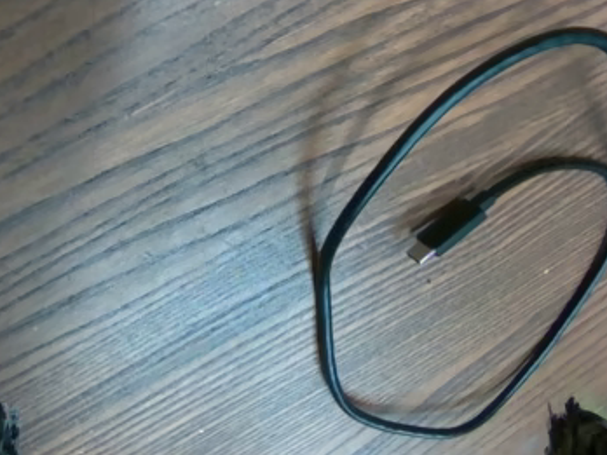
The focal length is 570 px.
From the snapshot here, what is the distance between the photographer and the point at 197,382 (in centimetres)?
19.8

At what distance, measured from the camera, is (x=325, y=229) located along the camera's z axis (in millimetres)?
190

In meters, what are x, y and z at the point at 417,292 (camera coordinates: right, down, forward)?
(0.044, 0.025, 0.221)

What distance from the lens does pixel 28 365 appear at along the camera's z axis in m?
0.169

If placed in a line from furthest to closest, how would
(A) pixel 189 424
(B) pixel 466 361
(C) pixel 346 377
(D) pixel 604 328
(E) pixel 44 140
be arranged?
(D) pixel 604 328, (B) pixel 466 361, (C) pixel 346 377, (A) pixel 189 424, (E) pixel 44 140

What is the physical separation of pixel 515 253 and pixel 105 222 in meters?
0.161

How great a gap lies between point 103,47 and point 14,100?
25mm

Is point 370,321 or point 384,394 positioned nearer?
point 370,321

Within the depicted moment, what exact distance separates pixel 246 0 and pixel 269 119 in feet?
0.108

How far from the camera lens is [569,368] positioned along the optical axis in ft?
0.953

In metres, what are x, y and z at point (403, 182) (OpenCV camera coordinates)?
(0.034, -0.015, 0.193)

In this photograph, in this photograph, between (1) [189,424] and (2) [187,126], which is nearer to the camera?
(2) [187,126]

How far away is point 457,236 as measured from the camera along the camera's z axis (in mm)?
205

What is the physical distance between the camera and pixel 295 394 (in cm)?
22.0

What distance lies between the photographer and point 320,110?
0.169 metres

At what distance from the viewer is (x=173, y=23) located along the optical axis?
14.2 cm

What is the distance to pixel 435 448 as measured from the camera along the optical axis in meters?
0.276

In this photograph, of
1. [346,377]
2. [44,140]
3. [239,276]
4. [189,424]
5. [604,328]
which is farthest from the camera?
[604,328]

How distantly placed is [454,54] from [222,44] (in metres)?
0.075

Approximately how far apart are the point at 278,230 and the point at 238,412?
7.7 centimetres

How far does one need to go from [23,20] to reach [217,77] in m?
0.048

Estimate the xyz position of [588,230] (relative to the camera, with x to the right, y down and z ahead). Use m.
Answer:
(0.122, 0.002, 0.245)
